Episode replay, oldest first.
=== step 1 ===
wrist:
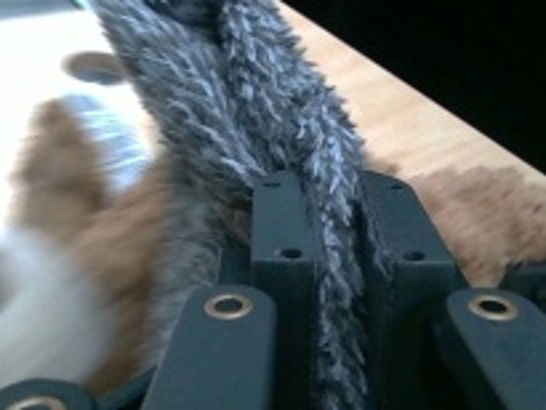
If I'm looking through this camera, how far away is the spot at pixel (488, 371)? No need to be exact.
Roughly 0.06 metres.
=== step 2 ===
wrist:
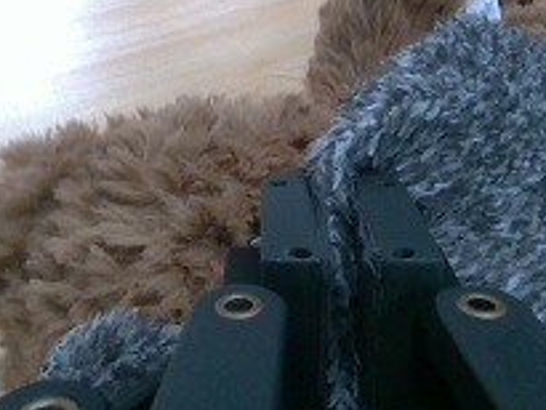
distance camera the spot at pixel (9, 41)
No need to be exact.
Roughly 0.28 metres.
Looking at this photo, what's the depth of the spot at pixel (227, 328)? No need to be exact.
Roughly 0.07 metres.
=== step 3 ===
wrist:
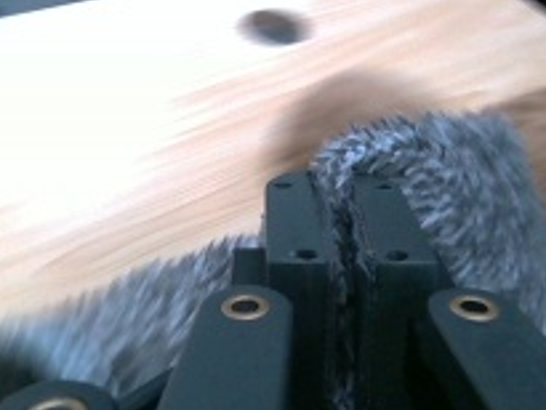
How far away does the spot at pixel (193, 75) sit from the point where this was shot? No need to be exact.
Roughly 0.39 metres.
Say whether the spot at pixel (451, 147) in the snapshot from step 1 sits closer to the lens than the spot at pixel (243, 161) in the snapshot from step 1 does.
No.
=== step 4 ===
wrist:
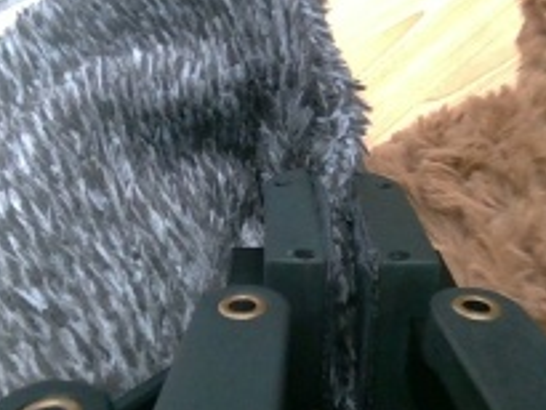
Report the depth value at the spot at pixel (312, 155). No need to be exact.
Roughly 0.12 metres.
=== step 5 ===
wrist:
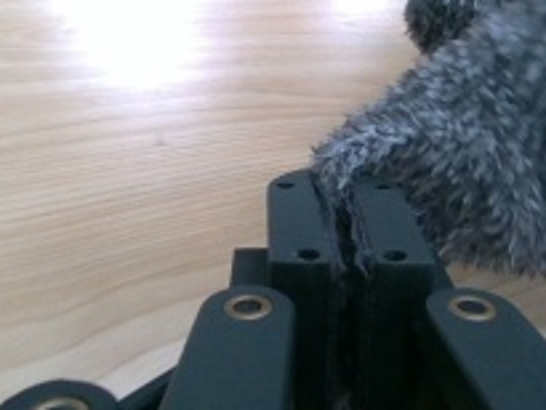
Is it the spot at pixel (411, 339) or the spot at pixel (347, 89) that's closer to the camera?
The spot at pixel (411, 339).
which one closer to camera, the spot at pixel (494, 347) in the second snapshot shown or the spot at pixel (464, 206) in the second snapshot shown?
The spot at pixel (494, 347) in the second snapshot shown.
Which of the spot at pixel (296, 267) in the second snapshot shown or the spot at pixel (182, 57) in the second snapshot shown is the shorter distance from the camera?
The spot at pixel (296, 267) in the second snapshot shown.
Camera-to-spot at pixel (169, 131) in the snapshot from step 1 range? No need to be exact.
Roughly 0.13 metres.
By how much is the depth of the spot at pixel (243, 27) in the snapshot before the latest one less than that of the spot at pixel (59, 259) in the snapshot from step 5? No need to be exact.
0.06 metres.
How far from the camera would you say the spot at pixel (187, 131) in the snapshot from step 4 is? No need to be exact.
Roughly 0.14 metres.
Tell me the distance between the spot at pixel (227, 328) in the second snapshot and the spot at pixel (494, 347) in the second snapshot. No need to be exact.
Roughly 0.03 metres.
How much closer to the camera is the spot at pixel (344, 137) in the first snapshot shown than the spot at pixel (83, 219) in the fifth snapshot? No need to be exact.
0.10 metres.
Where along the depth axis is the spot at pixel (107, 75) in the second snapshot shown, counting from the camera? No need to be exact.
Roughly 0.28 metres.
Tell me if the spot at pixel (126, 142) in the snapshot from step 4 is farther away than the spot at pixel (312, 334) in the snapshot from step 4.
Yes.
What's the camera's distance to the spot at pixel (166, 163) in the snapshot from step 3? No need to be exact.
Roughly 0.33 metres.
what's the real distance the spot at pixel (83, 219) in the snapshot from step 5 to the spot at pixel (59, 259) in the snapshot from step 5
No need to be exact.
Roughly 0.02 metres.
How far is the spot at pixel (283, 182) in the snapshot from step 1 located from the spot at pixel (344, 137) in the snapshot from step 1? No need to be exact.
Roughly 0.02 metres.
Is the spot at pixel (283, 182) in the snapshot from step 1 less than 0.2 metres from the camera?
Yes.
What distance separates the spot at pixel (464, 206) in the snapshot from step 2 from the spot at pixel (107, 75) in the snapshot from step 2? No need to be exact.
Roughly 0.21 metres.
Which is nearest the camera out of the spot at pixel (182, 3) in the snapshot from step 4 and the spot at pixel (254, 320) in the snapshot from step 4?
The spot at pixel (254, 320) in the snapshot from step 4.
